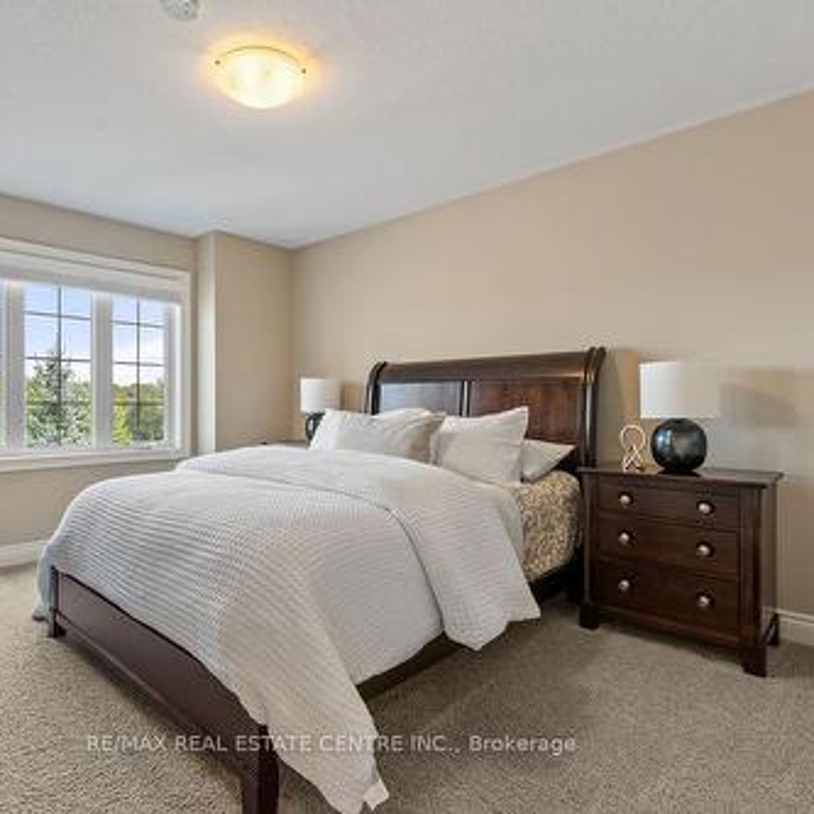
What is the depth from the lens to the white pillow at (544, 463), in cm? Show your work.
Edge pixels: (521, 449), (574, 449)
Real size across the view ≈ 27.8 cm
Size in pixels = 574 − 521 = 53 px
Focal length ≈ 580 px
Depth = focal length × real size ÷ size in pixels = 580 × 27.8 ÷ 53 = 304.2 cm
